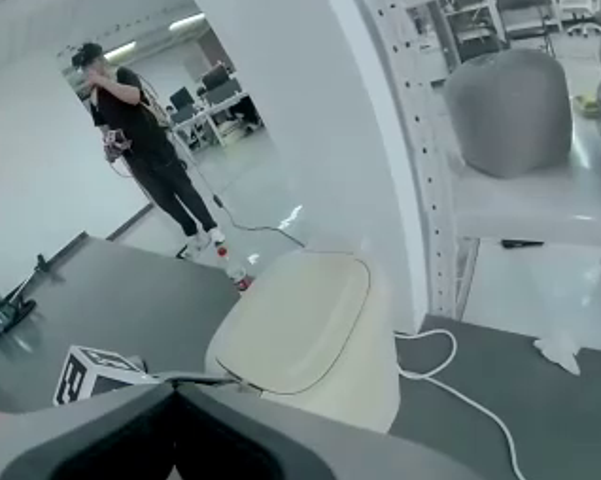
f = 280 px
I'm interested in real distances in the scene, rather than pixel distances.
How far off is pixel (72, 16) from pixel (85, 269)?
Approx. 3.29 metres.
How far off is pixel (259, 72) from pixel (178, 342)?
Approx. 0.99 metres.
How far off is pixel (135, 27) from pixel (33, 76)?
Approx. 2.23 metres.
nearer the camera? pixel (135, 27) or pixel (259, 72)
Pixel (259, 72).
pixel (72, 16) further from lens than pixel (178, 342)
Yes.
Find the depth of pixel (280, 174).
Approx. 2.92 metres.
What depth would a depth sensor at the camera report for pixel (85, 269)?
Approx. 1.99 metres.
